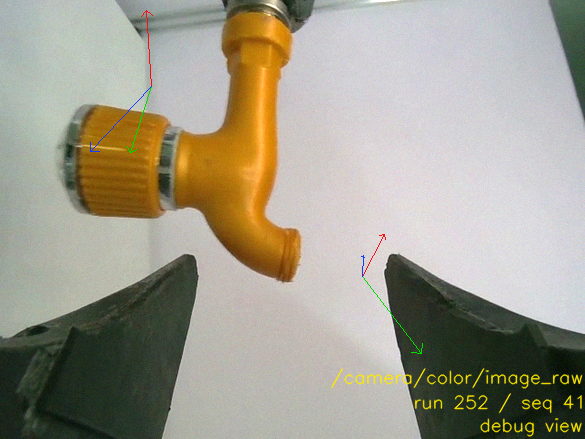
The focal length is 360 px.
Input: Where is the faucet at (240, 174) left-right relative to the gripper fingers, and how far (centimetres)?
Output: left: 1.7cm
